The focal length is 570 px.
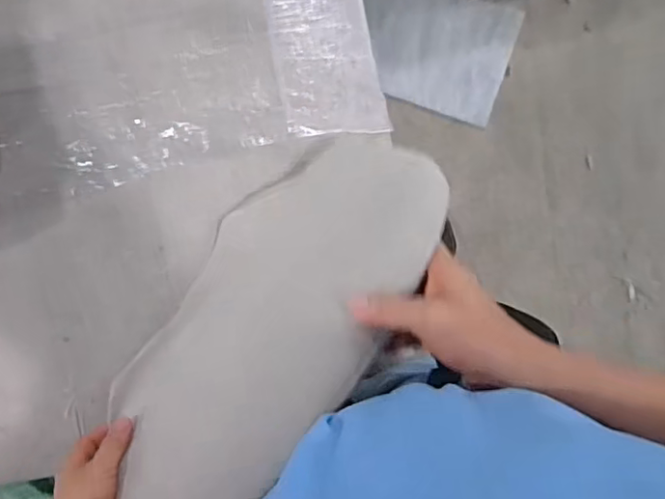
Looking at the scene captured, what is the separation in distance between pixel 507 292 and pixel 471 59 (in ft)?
1.777

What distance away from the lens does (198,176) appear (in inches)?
25.19

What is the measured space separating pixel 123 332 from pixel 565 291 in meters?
1.101

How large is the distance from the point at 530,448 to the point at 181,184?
1.550 feet

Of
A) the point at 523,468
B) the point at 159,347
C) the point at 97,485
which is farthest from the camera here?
the point at 159,347

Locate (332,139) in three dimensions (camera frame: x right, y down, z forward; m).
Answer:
(-0.004, -0.115, 0.634)

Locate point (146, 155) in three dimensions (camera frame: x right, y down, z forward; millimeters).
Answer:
(-212, -103, 637)

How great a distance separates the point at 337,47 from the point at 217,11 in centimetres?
13.6

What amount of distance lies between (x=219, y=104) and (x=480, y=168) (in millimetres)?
867

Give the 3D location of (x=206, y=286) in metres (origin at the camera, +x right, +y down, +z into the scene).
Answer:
(-0.143, 0.042, 0.620)

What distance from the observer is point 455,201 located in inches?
54.22

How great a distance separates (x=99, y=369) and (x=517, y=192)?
1.060m

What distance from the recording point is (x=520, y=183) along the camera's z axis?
138.6 centimetres

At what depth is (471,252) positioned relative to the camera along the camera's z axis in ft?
4.566

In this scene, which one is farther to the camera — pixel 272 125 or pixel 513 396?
pixel 272 125

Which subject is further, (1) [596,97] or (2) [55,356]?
(1) [596,97]

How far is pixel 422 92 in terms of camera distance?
1411 mm

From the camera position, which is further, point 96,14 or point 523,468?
point 96,14

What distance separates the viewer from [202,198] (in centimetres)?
63.9

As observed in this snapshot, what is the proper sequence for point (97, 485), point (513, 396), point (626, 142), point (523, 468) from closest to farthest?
point (523, 468), point (513, 396), point (97, 485), point (626, 142)

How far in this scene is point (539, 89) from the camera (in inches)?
54.36

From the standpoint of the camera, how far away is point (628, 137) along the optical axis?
1.389 metres

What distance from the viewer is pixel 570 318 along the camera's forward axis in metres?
1.404
